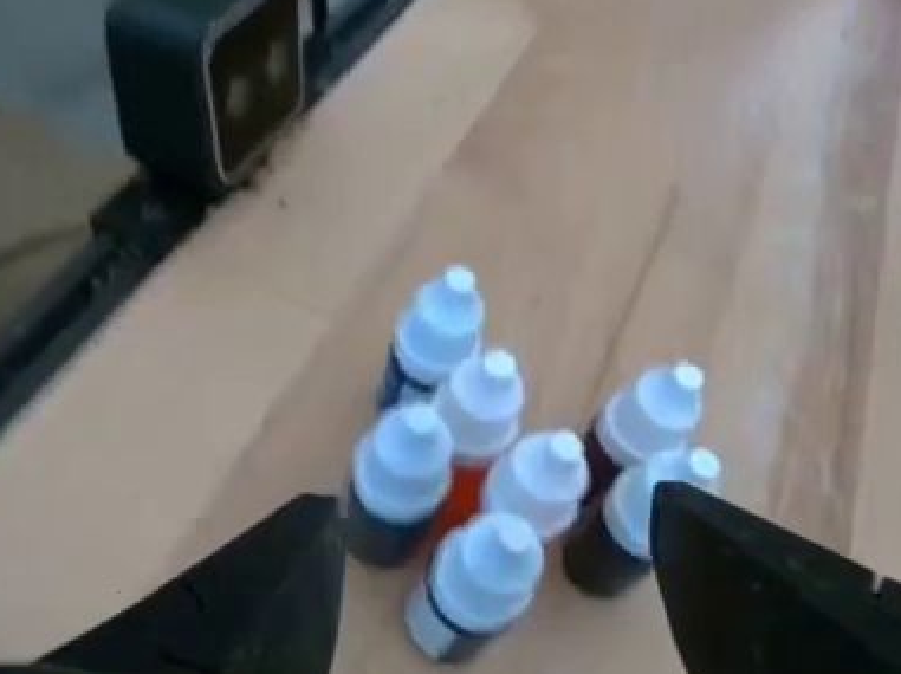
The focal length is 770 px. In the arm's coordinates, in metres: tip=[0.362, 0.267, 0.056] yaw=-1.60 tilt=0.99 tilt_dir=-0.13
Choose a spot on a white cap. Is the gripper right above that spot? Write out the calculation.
White cap: pixel (535, 478)
Where the gripper would land: (469, 568)
Error right in the image: about 0.012 m
Error up in the image: about 0.016 m
Image right, in the arm's axes = (cos(yaw), sin(yaw)) = (cos(-1.60), sin(-1.60)) = (-0.029, -1.000)
Image up, in the arm's axes = (-sin(yaw), cos(yaw)) = (1.000, -0.029)
Move = error right * image right + error up * image up = 0.012 * (-0.029, -1.000) + 0.016 * (1.000, -0.029) = (0.016, -0.012) m
Target = tip + move = (0.362, 0.267) + (0.016, -0.012) = (0.378, 0.255) m
Distance to move = sqrt(0.016^2 + (-0.012)^2) = 0.02000 m
Lined up (within 0.02 m)? 0.02000 >= 0.02, so no
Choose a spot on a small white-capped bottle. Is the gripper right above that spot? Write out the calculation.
Small white-capped bottle: pixel (646, 422)
Where the gripper would land: (469, 568)
Error right in the image: about 0.036 m
Error up in the image: about 0.032 m
Image right, in the arm's axes = (cos(yaw), sin(yaw)) = (cos(-1.60), sin(-1.60)) = (-0.029, -1.000)
Image up, in the arm's axes = (-sin(yaw), cos(yaw)) = (1.000, -0.029)
Move = error right * image right + error up * image up = 0.036 * (-0.029, -1.000) + 0.032 * (1.000, -0.029) = (0.031, -0.037) m
Target = tip + move = (0.362, 0.267) + (0.031, -0.037) = (0.393, 0.230) m
Distance to move = sqrt(0.031^2 + (-0.037)^2) = 0.048 m
Lined up (within 0.02 m)? 0.048 >= 0.02, so no
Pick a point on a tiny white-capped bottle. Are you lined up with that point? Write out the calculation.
Tiny white-capped bottle: pixel (604, 556)
Where the gripper would land: (469, 568)
Error right in the image: about 0.033 m
Error up in the image: about 0.013 m
Image right, in the arm's axes = (cos(yaw), sin(yaw)) = (cos(-1.60), sin(-1.60)) = (-0.029, -1.000)
Image up, in the arm's axes = (-sin(yaw), cos(yaw)) = (1.000, -0.029)
Move = error right * image right + error up * image up = 0.033 * (-0.029, -1.000) + 0.013 * (1.000, -0.029) = (0.012, -0.033) m
Target = tip + move = (0.362, 0.267) + (0.012, -0.033) = (0.374, 0.234) m
Distance to move = sqrt(0.012^2 + (-0.033)^2) = 0.035 m
Lined up (within 0.02 m)? 0.035 >= 0.02, so no
